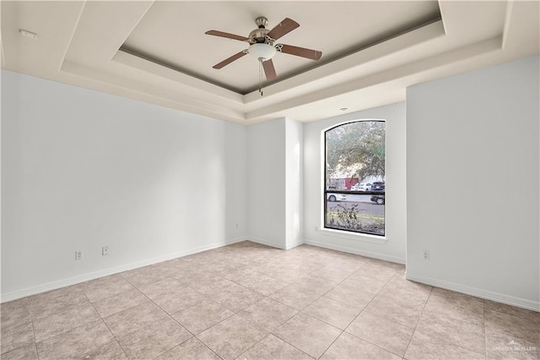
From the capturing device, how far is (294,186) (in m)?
5.19

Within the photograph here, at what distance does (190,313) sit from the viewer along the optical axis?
256 centimetres

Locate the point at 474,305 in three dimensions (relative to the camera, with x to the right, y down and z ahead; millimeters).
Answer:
(2271, 1391, 2707)

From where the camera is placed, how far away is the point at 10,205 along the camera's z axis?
2.88 metres

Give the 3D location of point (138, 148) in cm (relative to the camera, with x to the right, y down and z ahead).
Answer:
(-214, -52, 398)

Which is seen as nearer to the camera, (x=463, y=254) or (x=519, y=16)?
(x=519, y=16)

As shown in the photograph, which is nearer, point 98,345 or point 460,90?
point 98,345

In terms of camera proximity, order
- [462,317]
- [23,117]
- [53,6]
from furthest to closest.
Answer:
[23,117] > [462,317] > [53,6]

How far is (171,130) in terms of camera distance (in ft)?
14.5

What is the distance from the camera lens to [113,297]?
2.93 metres

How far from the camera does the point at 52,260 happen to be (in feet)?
10.3

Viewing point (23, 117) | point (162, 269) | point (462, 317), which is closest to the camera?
point (462, 317)

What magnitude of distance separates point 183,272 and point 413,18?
4.31 metres

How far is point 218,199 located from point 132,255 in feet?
6.18

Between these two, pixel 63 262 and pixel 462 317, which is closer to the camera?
pixel 462 317

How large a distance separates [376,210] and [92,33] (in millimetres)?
4748

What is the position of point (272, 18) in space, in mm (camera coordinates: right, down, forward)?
(21, -1637, 2471)

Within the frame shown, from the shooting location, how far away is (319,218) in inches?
204

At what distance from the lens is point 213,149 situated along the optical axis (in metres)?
5.10

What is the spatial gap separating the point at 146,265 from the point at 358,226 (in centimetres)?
389

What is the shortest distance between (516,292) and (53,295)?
537cm

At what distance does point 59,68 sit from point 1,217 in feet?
6.12

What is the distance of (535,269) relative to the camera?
8.54 feet
